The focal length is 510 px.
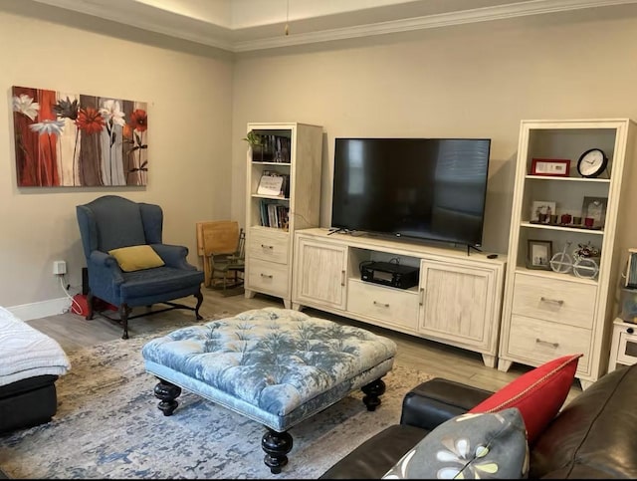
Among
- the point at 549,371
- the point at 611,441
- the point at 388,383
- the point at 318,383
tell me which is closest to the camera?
the point at 611,441

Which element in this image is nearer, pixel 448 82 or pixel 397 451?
pixel 397 451

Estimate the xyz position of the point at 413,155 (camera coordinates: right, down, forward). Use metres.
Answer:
(0.77, -0.68, 4.12)

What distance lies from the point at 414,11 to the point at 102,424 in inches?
145

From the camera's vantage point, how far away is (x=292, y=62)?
5.26m

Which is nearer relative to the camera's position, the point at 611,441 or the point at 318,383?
the point at 611,441

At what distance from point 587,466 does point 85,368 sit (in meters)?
3.08

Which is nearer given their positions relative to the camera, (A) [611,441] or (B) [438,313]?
(A) [611,441]

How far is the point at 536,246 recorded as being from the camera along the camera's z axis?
147 inches

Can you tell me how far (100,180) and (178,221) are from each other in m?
0.99

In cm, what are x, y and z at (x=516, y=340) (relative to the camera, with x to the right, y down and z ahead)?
(138, 70, 358)

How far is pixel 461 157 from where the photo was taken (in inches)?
153

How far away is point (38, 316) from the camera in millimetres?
4379

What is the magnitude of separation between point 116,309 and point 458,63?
361 centimetres

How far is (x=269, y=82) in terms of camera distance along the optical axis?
5.49m

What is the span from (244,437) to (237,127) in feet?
13.2

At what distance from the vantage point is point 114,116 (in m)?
4.70

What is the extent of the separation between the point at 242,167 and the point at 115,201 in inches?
66.2

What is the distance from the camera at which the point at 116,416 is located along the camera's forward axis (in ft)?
9.00

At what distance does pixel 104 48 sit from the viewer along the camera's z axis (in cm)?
459

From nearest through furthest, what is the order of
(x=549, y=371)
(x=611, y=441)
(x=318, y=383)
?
(x=611, y=441)
(x=549, y=371)
(x=318, y=383)

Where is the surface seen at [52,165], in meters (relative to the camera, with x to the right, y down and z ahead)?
(-2.24, -0.63, 4.30)

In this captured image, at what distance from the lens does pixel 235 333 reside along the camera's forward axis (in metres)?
2.90
